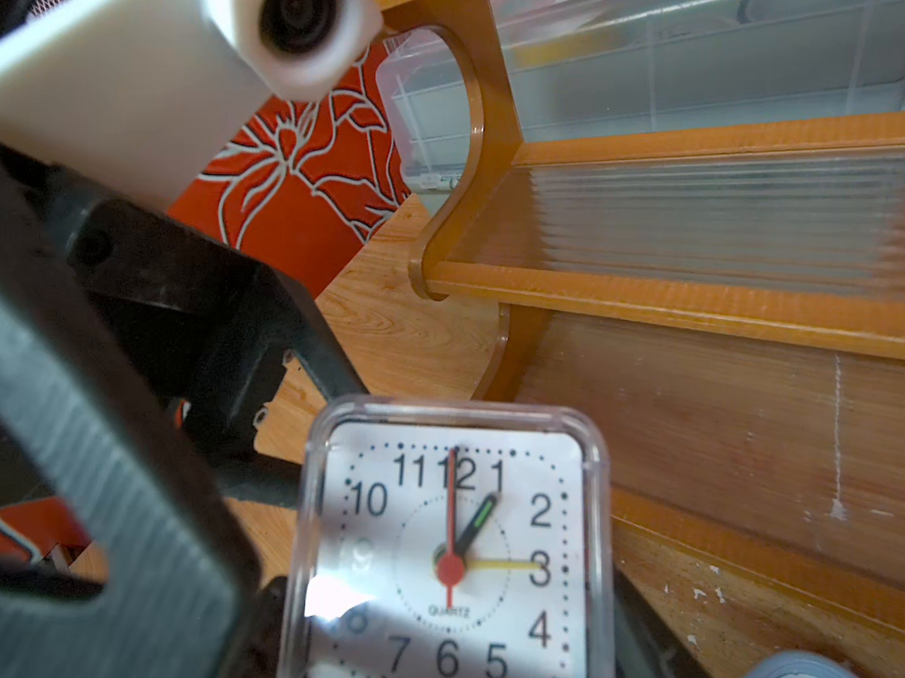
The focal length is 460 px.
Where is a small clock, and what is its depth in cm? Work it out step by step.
Pixel: (448, 635)
Opposite edges: (291, 576), (609, 576)
Span in pixels = 609 - 291 = 318 px
Real span ≈ 5.5 cm
Distance from the camera = focal length · real span / span in pixels = 460 · 5.5 / 318 = 8.0 cm
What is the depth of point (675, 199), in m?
0.259
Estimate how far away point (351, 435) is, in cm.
8.7
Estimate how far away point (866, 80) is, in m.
0.268
